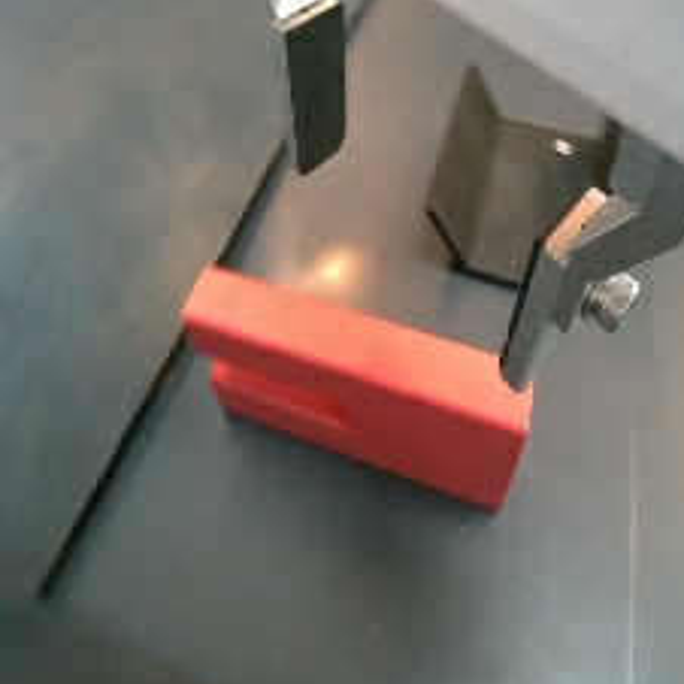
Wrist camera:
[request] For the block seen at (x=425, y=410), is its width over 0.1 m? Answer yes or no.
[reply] no
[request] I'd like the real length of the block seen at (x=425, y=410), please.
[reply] It's 0.147 m long.
